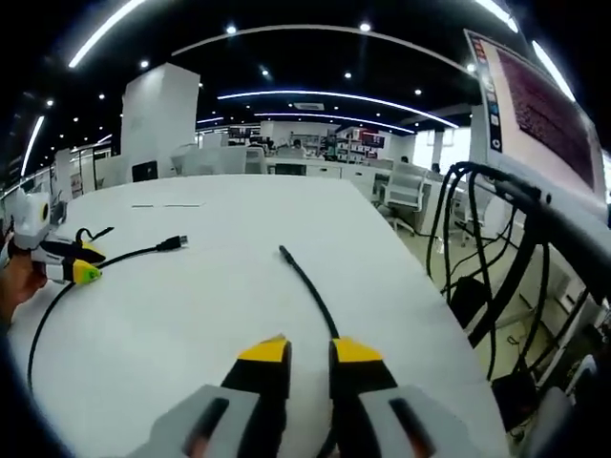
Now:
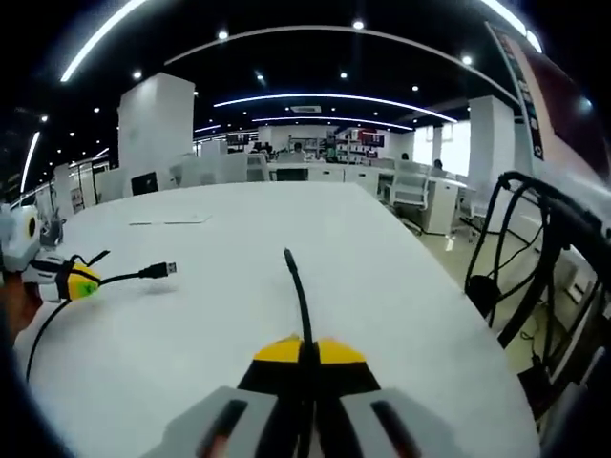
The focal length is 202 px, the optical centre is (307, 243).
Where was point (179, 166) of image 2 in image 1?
[180, 156]
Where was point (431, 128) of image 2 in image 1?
[432, 132]
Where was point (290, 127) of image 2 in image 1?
[292, 123]
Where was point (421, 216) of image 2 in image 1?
[414, 217]
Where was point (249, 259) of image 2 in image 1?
[239, 236]
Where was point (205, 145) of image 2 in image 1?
[207, 136]
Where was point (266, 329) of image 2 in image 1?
[246, 285]
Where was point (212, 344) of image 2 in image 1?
[201, 294]
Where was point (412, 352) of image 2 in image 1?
[365, 313]
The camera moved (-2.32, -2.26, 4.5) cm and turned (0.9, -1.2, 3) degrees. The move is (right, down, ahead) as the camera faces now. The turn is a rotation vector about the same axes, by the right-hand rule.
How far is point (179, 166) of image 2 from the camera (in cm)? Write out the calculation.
Same point in image 1: (180, 156)
Lens distortion: too large to triangulate
Estimated depth ≈ 214.8 cm
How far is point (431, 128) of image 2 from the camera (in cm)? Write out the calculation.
Same point in image 1: (432, 132)
Lens distortion: too large to triangulate
Estimated depth ≈ 465.3 cm
